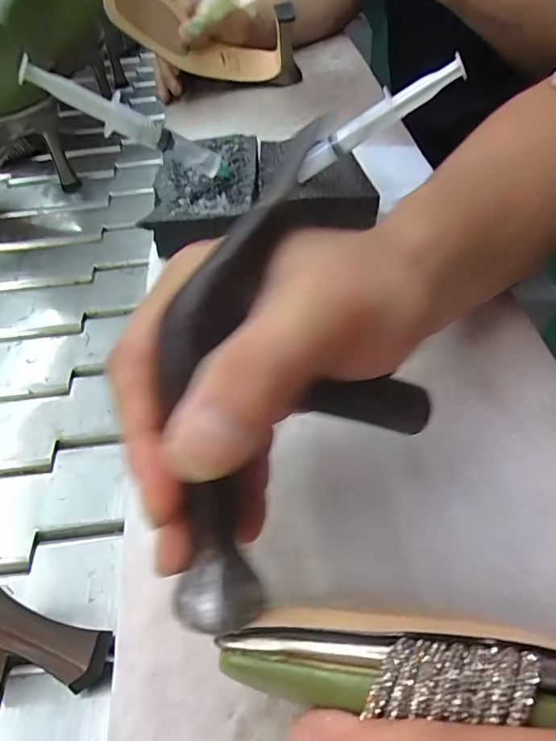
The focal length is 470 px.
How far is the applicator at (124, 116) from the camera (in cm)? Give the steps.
Edges: (20, 66), (226, 174)
True size ≈ 15.9 cm
Size in pixels = sqrt((226 - 20)^2 + (174 - 66)^2) = 233 px
Distance = focal length * true size / size in pixels = 470 * 15.9 / 233 = 32.1 cm
